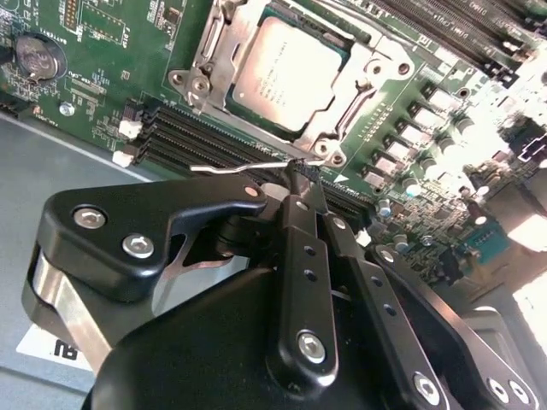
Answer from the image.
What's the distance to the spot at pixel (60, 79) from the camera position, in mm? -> 178 millimeters
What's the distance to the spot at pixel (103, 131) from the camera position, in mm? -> 194 millimeters
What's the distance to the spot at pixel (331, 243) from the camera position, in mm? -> 113 millimeters
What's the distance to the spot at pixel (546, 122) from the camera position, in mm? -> 164 millimeters
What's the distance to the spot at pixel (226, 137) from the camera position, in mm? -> 184 millimeters
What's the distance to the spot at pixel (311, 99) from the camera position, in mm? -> 162 millimeters
